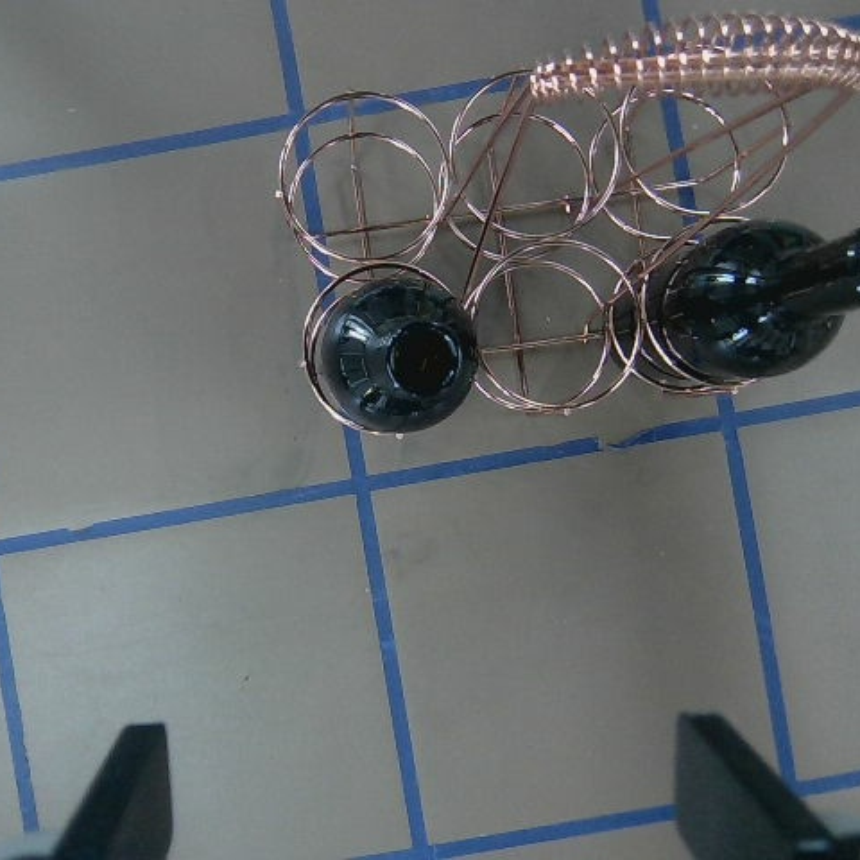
- In the end effector frame, what up/down move lines me up with the bottle at [396, 339]?
- 74 millimeters up in the wrist view.
- How much approach distance remains between the fingertips and the bottle at [396, 339]?
- 126 millimeters in the pointing direction.
